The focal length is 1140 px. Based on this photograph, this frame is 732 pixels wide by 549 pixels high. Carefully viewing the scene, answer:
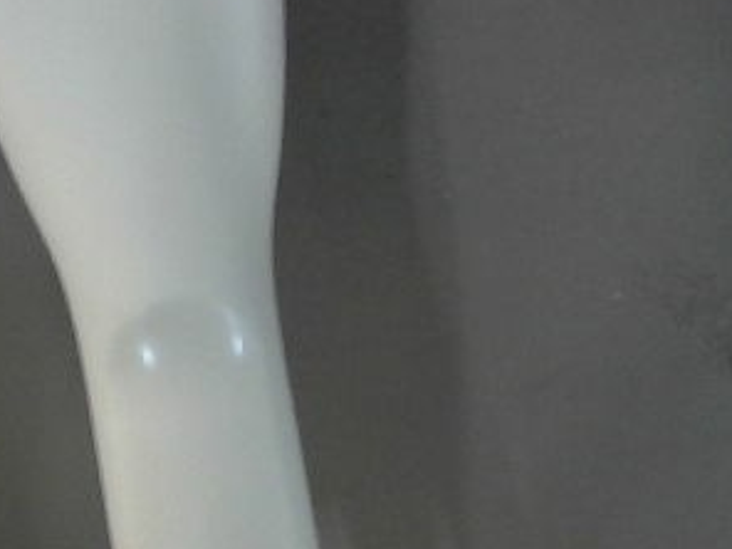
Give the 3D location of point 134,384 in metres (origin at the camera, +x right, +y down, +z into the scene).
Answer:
(-0.027, 0.013, 0.131)

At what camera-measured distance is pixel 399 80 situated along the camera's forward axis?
0.181 metres

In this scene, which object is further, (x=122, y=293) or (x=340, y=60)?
(x=340, y=60)

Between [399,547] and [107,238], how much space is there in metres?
0.086

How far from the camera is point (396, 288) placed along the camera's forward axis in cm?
18.5

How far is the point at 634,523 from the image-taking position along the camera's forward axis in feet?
0.639

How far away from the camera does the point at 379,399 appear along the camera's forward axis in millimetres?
187

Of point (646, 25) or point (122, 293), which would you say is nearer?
point (122, 293)

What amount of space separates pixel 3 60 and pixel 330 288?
7.0 cm

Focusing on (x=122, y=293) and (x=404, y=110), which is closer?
(x=122, y=293)

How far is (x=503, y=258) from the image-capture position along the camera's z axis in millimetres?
186

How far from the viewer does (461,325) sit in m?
0.187

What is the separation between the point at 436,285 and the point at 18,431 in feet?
0.239

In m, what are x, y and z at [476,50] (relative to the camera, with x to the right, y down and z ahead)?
(0.016, -0.034, 0.181)

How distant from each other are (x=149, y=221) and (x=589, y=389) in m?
0.089

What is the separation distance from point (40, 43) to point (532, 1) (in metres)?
0.082

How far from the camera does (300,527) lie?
137 millimetres

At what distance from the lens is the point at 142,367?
131 mm

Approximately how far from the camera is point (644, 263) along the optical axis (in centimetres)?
18.9

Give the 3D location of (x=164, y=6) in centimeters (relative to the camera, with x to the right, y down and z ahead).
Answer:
(-2.3, -3.0, 13.0)
